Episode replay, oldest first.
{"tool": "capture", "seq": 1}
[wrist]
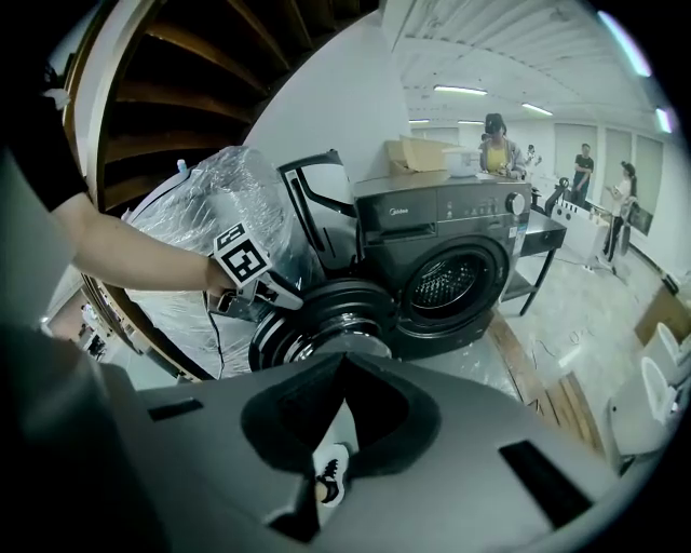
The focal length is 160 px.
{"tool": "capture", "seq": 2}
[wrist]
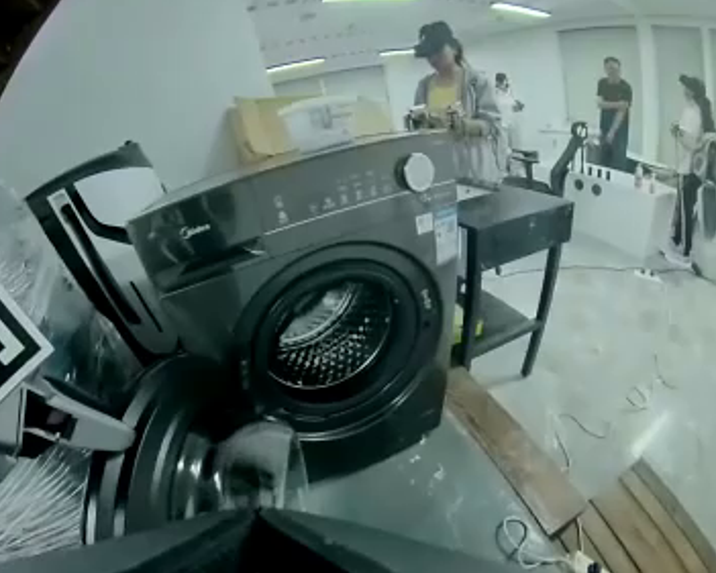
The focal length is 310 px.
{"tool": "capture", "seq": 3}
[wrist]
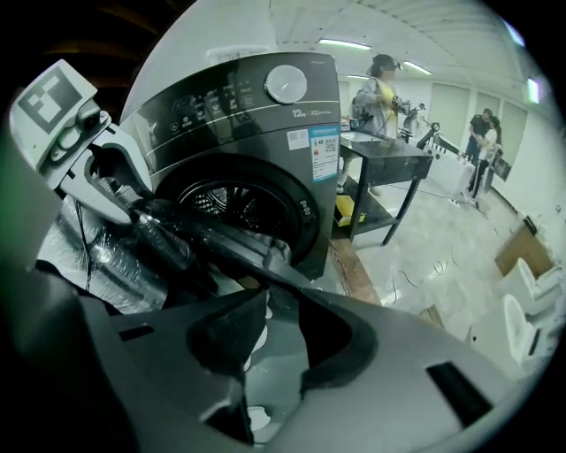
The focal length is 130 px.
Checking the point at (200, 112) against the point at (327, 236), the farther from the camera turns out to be the point at (327, 236).
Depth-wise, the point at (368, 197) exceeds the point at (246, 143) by 807 millimeters.
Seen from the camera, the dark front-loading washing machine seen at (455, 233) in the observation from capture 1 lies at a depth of 396 millimeters.
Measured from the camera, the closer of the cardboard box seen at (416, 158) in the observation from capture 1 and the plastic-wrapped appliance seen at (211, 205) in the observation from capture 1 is the plastic-wrapped appliance.
